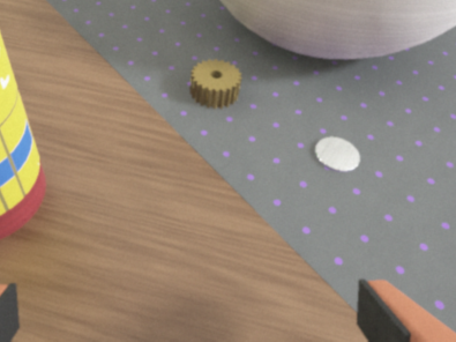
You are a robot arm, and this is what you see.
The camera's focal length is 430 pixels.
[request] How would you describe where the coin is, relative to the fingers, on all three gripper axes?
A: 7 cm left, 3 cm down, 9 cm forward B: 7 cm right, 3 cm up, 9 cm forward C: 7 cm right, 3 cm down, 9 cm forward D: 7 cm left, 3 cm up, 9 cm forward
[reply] B
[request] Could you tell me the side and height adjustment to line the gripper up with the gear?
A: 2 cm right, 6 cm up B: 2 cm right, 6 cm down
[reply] A
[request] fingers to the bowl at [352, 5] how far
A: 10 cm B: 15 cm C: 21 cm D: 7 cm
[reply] B
